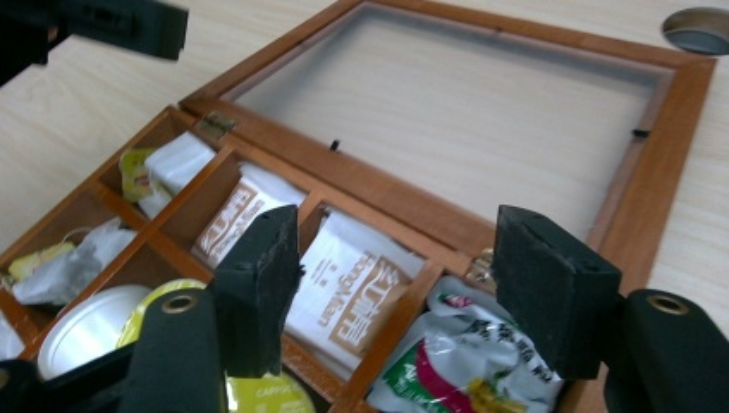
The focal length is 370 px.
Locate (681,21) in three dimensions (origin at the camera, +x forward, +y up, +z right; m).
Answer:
(0.251, 0.126, 0.215)

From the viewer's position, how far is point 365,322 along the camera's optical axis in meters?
0.149

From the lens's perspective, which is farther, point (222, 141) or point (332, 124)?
point (332, 124)

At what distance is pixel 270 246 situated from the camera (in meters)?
0.074

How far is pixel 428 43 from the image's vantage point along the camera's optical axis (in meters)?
0.289

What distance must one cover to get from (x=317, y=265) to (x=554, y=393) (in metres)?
0.100

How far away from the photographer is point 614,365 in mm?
65

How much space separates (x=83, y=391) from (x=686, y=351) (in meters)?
0.092

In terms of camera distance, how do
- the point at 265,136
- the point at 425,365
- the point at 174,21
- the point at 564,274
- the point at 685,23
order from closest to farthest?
the point at 564,274 → the point at 425,365 → the point at 174,21 → the point at 265,136 → the point at 685,23

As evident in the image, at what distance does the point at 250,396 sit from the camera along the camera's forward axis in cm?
14.2

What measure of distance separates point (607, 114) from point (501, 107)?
0.062 metres

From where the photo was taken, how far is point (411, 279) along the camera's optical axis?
0.156 metres

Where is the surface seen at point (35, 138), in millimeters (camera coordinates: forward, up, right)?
(327, 61, -289)

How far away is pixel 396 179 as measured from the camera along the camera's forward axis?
174 mm

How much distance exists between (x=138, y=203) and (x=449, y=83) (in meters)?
0.220

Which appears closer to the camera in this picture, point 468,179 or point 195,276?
point 195,276

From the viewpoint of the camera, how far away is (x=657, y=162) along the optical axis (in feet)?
0.544
